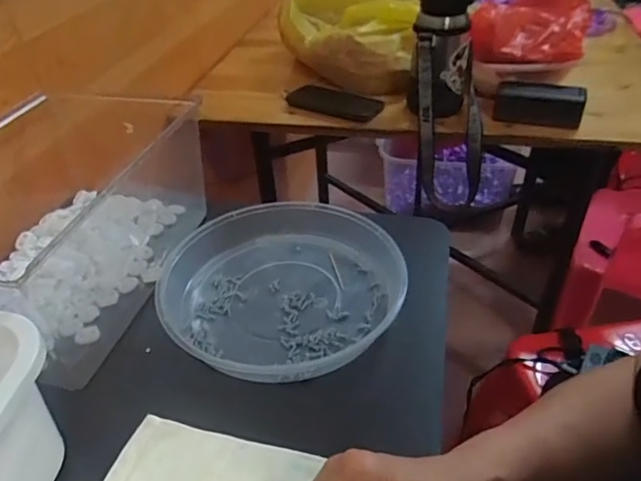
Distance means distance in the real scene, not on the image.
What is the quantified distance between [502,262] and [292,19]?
1054 mm

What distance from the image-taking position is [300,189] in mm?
1816

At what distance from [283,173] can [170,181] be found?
1105 millimetres

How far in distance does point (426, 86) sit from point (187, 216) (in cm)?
43.0

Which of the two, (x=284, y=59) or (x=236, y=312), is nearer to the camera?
(x=236, y=312)

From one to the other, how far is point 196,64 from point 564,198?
50.06 inches

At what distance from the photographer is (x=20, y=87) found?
0.62 metres

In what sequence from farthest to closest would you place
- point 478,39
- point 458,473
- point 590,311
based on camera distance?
point 590,311 → point 478,39 → point 458,473

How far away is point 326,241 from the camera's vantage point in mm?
594

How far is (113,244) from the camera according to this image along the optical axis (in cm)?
59.0

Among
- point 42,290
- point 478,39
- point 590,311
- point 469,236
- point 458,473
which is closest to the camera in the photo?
point 458,473

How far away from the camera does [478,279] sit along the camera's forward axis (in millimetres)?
1534

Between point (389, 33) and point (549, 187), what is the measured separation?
3.366ft

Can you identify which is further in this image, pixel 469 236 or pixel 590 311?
pixel 469 236

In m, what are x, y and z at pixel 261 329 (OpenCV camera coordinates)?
(-0.056, 0.085, 0.495)

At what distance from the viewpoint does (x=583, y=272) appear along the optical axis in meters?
1.20

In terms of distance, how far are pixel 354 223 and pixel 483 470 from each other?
0.32 meters

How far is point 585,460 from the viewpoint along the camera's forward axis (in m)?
0.35

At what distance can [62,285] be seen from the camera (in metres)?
0.54

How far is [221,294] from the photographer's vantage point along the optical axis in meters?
0.53

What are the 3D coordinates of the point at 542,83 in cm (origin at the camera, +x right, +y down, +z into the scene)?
(35.4, -25.0, 83.4)

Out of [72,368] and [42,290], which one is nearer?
[72,368]

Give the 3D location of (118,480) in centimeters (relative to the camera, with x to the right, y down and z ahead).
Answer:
(-14.9, 17.7, 38.4)
